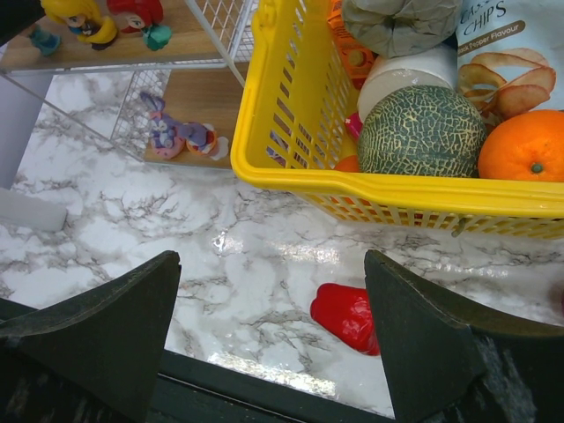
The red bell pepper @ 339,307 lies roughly 25 centimeters from the fingertips.
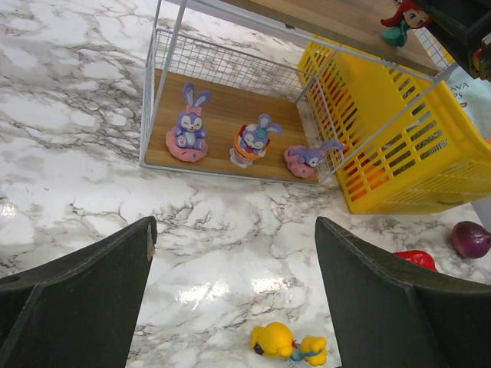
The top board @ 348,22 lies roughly 27 centimeters from the fingertips.
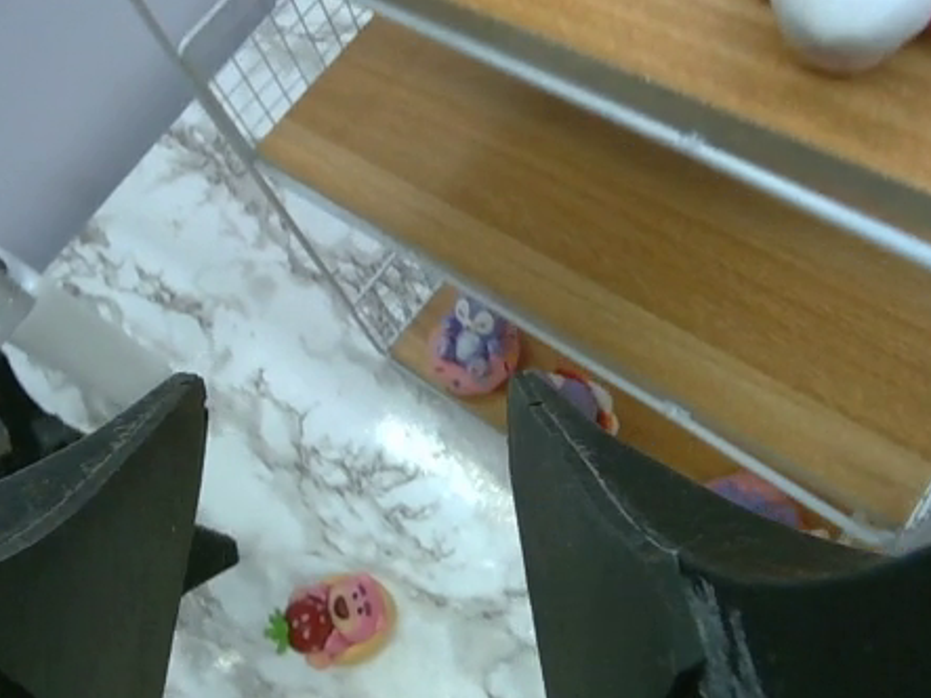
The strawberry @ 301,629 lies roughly 37 centimeters from the fingertips.
